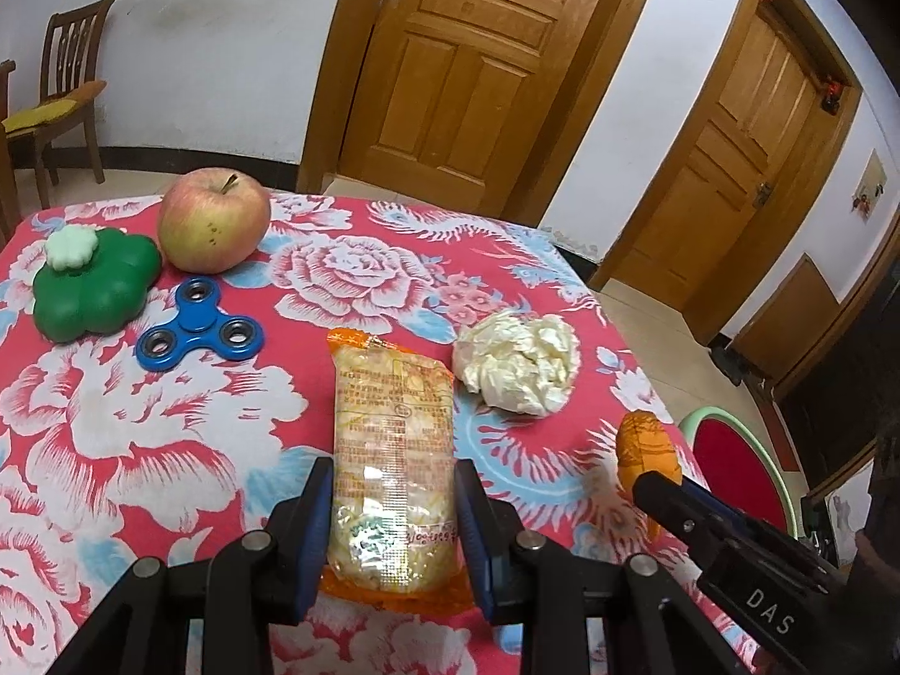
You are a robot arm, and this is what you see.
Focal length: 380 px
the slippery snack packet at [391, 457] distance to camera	11 cm.
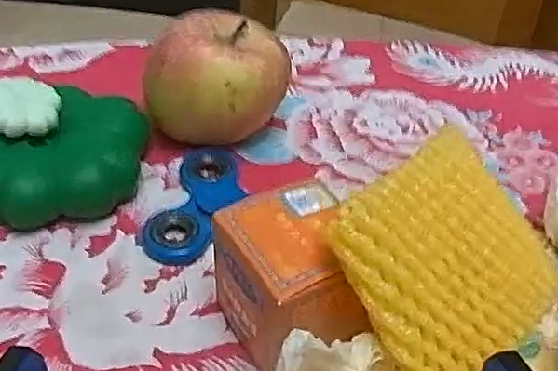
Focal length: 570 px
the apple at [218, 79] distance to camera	26 cm.
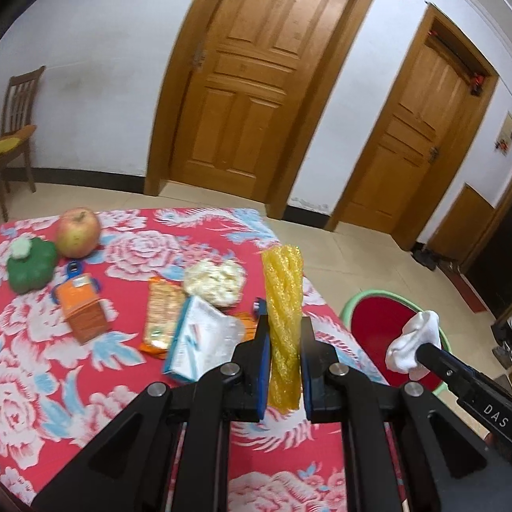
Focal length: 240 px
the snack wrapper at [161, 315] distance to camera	22 cm.
